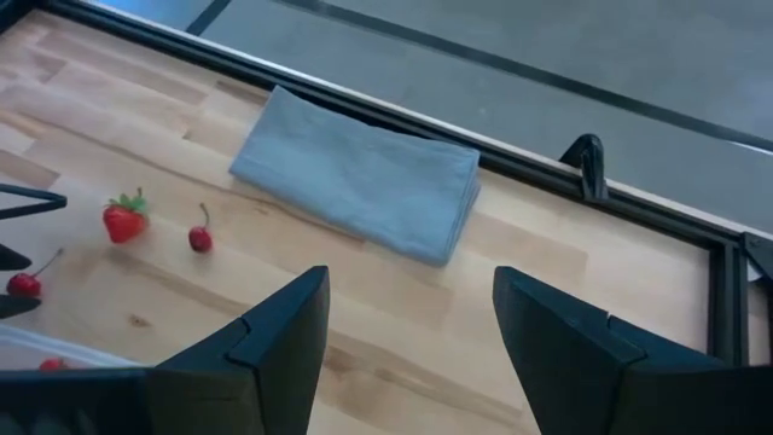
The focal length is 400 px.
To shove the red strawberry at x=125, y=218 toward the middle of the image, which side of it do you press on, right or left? left
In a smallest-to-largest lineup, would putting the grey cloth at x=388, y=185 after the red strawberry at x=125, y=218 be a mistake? no
